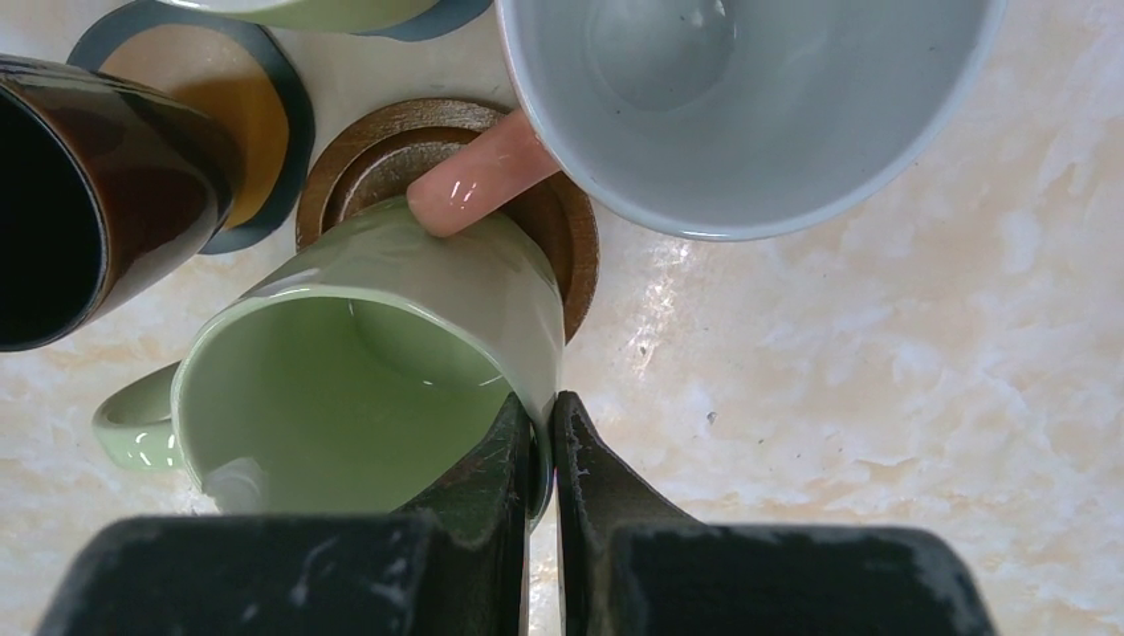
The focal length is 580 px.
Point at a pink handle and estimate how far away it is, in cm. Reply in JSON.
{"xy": [505, 162], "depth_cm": 12.8}
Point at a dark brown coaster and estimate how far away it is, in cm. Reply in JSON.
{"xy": [415, 131], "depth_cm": 19.2}
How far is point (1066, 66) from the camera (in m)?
0.193
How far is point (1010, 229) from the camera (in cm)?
21.4
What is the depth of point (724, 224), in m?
0.107
